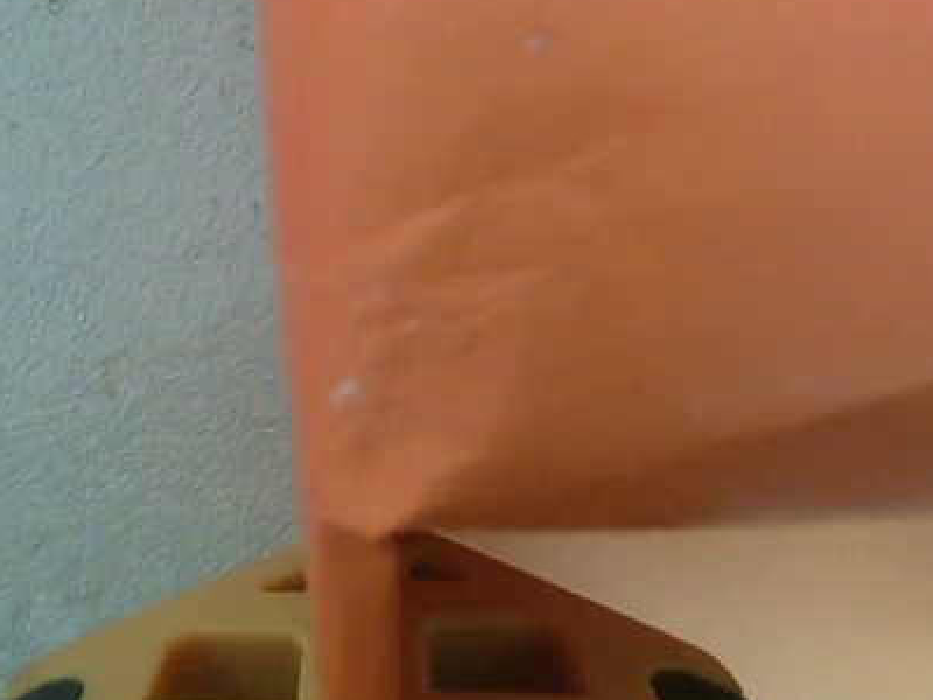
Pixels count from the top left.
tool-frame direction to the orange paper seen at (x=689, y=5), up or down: Up
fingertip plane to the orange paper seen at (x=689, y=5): 0.046 m
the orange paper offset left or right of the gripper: Right 0.040 m
